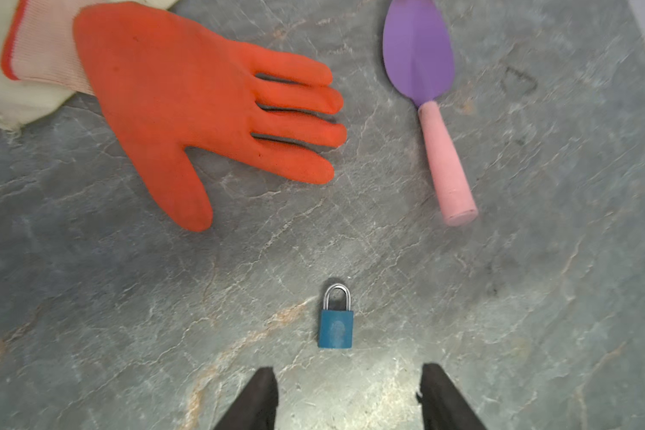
Question: Going by the image alone, is the pink handle @ (446, 165) on the right or the left of the small blue padlock @ (336, 322)?
Answer: right

Question: To get to the pink handle @ (446, 165), what vertical direction in the photo does the orange glove @ (194, 99) need to move in?
Answer: down

Question: Which direction, right or left, would a robot push the pink handle @ (446, 165) to get it to the orange glove @ (194, 99)?
Answer: left

Question: When the orange glove @ (194, 99) is moved to the small blue padlock @ (336, 322), is the motion up or down in the image?
Answer: down

